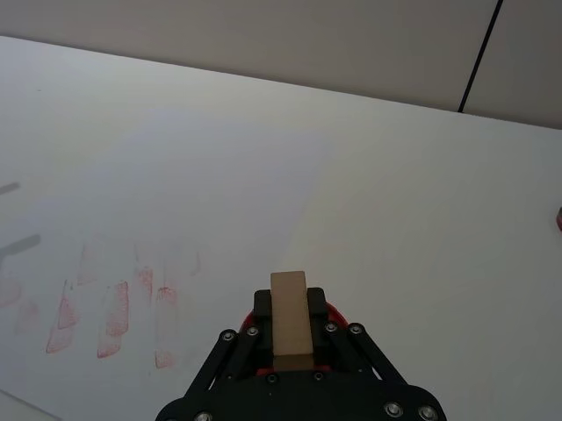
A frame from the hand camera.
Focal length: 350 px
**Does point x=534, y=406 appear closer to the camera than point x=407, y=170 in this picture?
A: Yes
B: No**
A

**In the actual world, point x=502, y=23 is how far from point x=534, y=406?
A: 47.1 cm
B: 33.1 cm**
B

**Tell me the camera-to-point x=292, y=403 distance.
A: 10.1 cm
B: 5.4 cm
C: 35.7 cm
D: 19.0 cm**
A

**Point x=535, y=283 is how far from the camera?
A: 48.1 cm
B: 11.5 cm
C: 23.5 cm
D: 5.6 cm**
C

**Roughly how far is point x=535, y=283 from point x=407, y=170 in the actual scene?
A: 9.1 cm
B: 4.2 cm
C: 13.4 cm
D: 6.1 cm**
C

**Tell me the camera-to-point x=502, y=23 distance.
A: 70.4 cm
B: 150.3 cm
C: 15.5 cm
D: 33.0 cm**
D

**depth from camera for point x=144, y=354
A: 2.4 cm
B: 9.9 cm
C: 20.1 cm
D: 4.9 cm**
C

